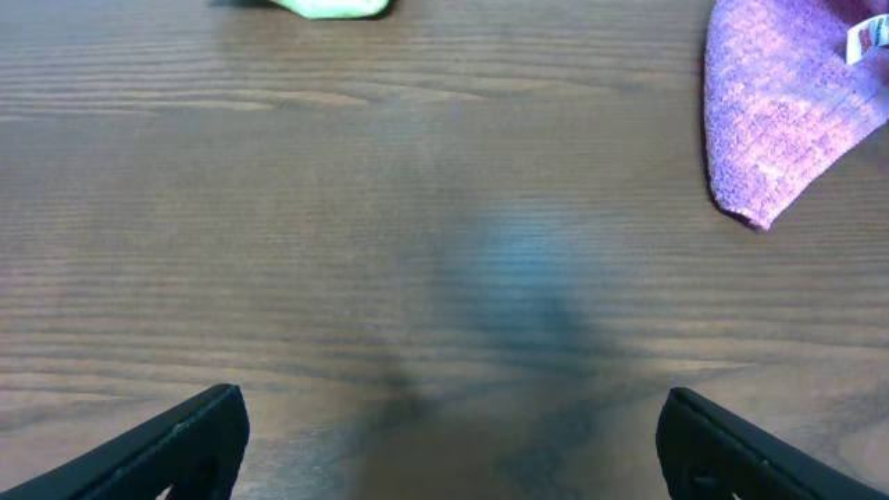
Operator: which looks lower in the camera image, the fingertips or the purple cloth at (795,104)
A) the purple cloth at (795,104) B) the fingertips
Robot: B
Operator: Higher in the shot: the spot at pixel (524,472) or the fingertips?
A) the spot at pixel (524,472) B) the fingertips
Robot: B
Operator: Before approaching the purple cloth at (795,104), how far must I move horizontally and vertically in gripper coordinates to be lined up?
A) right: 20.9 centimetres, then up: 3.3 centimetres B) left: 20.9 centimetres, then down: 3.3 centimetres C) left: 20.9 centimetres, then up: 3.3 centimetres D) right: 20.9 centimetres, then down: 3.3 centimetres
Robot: A
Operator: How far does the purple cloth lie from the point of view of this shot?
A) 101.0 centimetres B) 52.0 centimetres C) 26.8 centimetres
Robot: C
